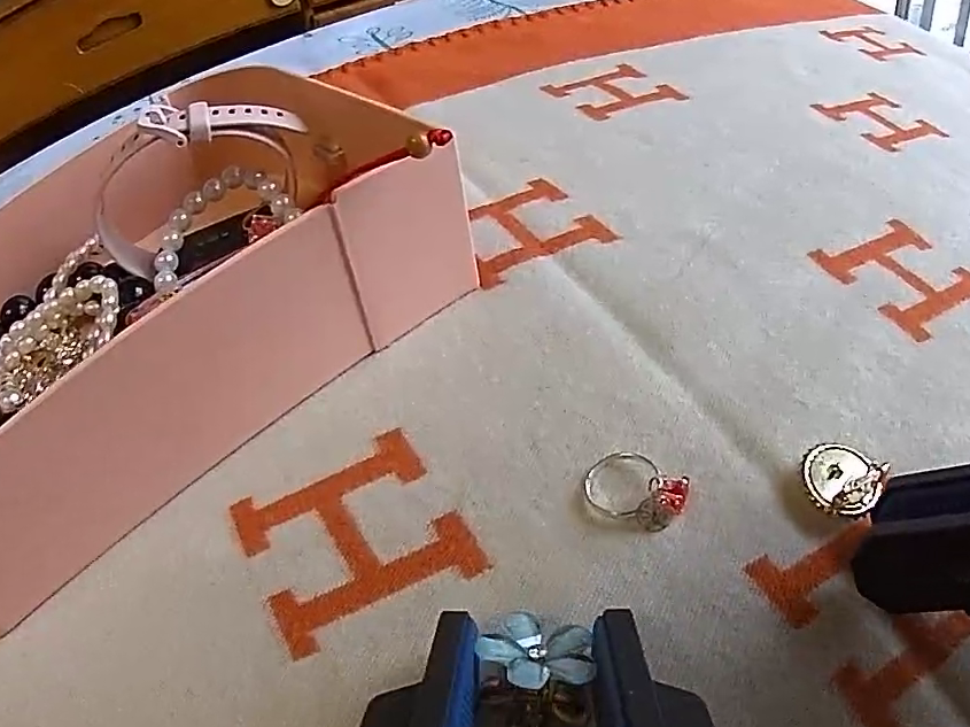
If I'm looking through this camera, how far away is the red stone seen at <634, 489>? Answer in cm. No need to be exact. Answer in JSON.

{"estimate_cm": 15}

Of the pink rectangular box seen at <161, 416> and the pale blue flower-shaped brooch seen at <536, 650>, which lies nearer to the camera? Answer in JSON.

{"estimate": "pale blue flower-shaped brooch"}

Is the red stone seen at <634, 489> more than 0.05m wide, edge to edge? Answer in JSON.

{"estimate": false}

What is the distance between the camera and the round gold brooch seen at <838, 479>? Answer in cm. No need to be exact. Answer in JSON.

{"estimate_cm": 14}

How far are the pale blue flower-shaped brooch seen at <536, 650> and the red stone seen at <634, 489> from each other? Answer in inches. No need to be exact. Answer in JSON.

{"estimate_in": 2}

